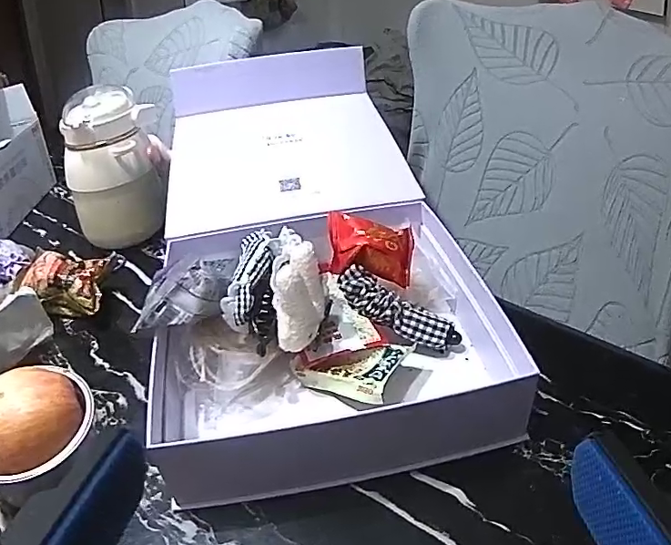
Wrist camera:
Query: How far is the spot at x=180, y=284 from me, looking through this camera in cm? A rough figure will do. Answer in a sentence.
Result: The estimated depth of the spot at x=180, y=284 from the camera is 35 centimetres.
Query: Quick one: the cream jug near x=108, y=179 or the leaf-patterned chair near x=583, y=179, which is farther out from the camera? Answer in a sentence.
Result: Out of the leaf-patterned chair near x=583, y=179 and the cream jug near x=108, y=179, the one further from the camera is the leaf-patterned chair.
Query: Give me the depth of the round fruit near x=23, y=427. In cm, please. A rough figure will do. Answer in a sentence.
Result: The round fruit near x=23, y=427 appears at a camera distance of 27 centimetres.
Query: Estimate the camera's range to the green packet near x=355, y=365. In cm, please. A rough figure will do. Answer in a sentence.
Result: The green packet near x=355, y=365 appears at a camera distance of 37 centimetres.
